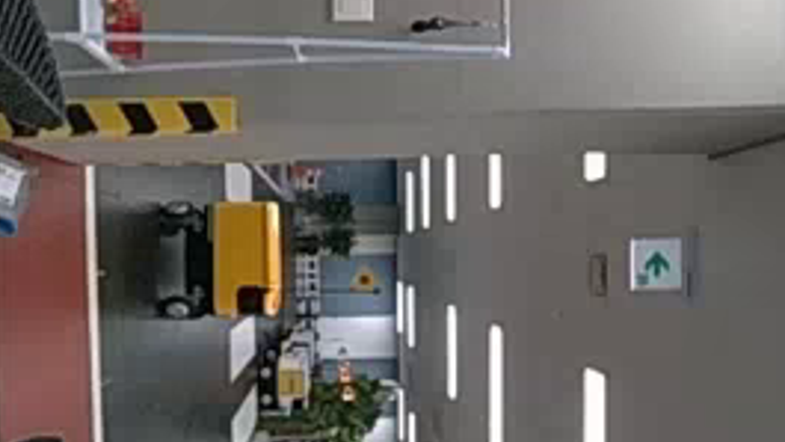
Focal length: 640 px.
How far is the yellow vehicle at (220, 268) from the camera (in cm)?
404.6
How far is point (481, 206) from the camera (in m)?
6.98
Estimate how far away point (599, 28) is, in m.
1.88
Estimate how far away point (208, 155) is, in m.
2.55
